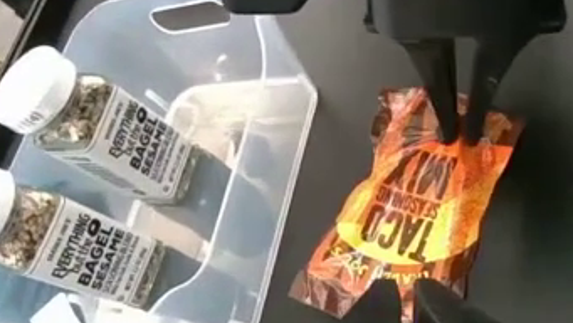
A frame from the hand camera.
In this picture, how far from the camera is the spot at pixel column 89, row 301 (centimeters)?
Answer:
around 35.1cm
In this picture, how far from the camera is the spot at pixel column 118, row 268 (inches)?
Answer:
around 12.2in
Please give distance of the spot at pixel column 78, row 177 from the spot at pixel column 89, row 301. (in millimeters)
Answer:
around 78mm
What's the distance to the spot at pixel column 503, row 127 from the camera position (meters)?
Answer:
around 0.261m
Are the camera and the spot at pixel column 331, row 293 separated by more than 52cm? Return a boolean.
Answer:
false
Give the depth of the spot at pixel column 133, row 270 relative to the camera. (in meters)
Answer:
around 0.318m
